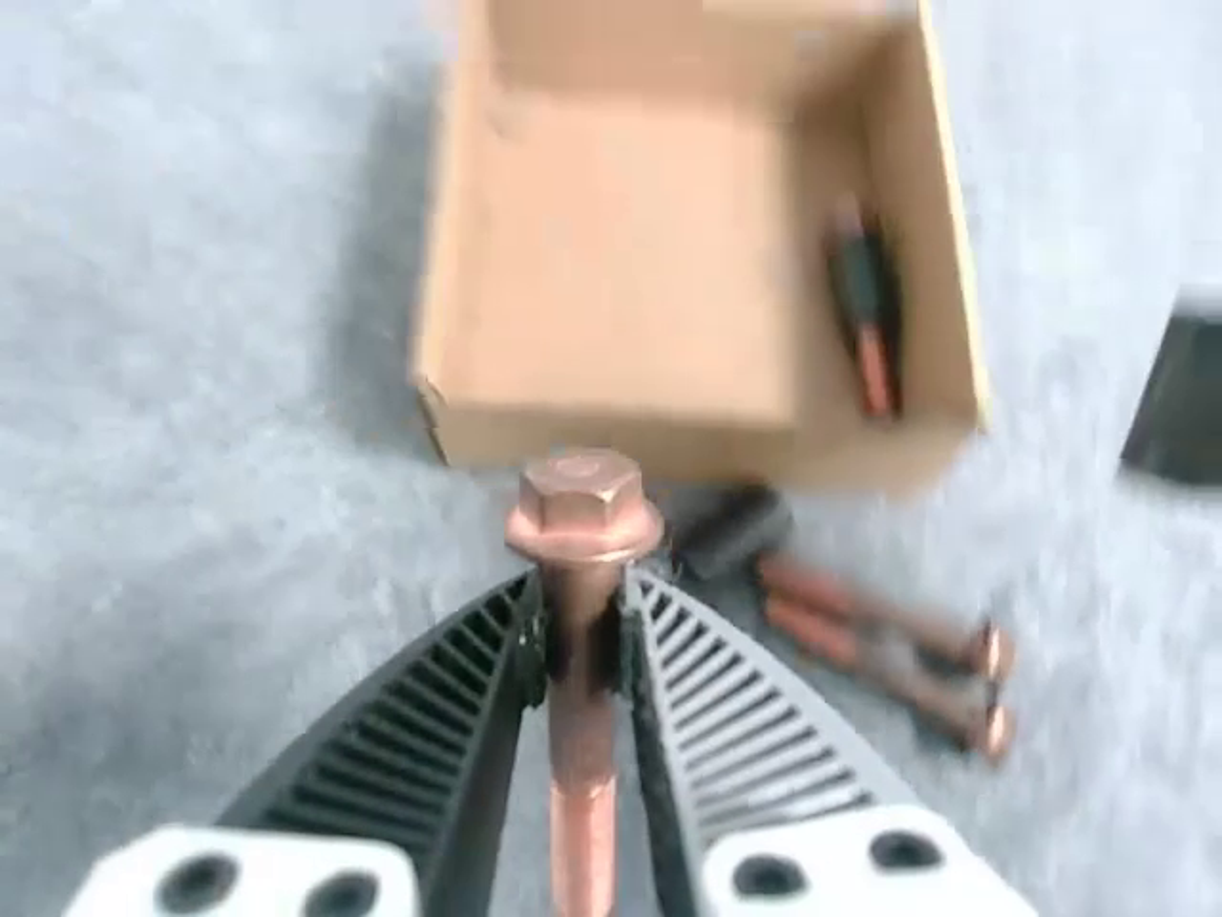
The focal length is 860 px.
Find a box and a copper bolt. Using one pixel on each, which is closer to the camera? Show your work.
Box: at (646, 157), depth: about 31.3 cm
Copper bolt: at (583, 520), depth: about 10.9 cm
Depths: 10.9 < 31.3
Closer: copper bolt
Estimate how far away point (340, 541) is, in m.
0.26
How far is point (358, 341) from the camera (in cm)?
28.5
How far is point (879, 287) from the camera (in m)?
0.28
